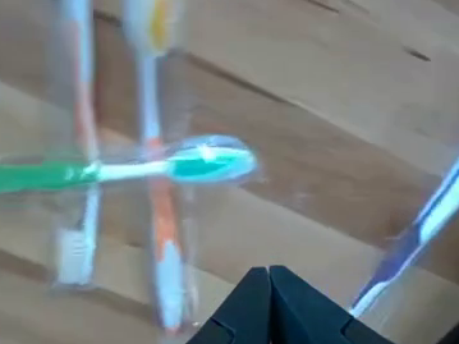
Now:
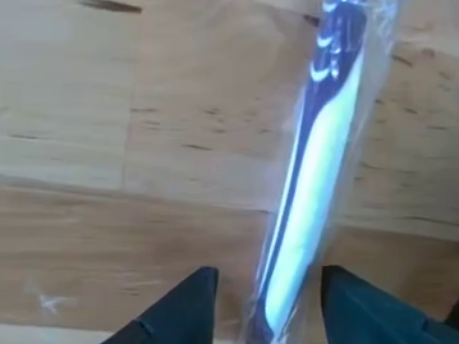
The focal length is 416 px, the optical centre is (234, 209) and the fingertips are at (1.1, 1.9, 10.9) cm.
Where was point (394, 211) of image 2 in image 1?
out of view
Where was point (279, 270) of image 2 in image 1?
[432, 210]
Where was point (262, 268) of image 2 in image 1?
[423, 209]
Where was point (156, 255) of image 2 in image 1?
[370, 183]
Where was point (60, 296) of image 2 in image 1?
[308, 192]
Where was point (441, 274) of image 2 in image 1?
out of view
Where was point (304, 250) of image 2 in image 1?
[451, 208]
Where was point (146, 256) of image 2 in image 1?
[364, 182]
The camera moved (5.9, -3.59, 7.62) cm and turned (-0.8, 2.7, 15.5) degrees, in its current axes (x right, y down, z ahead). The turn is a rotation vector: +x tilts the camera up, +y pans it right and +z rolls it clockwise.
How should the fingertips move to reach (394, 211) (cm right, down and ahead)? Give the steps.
Match in image 1: out of view, so can't triangulate
Depth ≈ 9.3 cm
Right of the camera = (x − centre x) × depth ÷ focal length = (394 − 234) × 9.3 ÷ 416 = 3.6 cm
Down from the camera = (y − centre y) × depth ÷ focal length = (211 − 209) × 9.3 ÷ 416 = 0.0 cm
Offset = (right, down, depth) − fingertips = (3.6, 0.0, 9.3) − (1.1, 1.9, 10.9) = (2.5, -1.9, -1.6) cm
Between the fingers? no
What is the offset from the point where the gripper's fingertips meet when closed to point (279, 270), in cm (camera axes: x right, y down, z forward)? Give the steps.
Match in image 1: (432, 210)
Lens distortion: small
Corrected for the turn = (432, 210) rotated by (0.8, -2.7, -15.5) degrees = (401, 155)
Parallax in x = 401 − 279 = 122 px
Pixels from centre = 401 − 234 = 167 px
Depth = (focal length × move right − pixels from centre × move ahead) ÷ parallax = (416 × 5.9 − 167 × 7.62) ÷ 122 = (2454.4 − 1272.54) ÷ 122 = 1181.86 ÷ 122 = 9.7 cm
Right of the camera = (x − centre x) × depth ÷ focal length = (279 − 234) × 9.7 ÷ 416 = 1.0 cm
Down from the camera = (y − centre y) × depth ÷ focal length = (270 − 209) × 9.7 ÷ 416 = 1.4 cm
Offset = (right, down, depth) − fingertips = (1.0, 1.4, 9.7) − (1.1, 1.9, 10.9) = (-0.1, -0.5, -1.2) cm
Between the fingers? yes
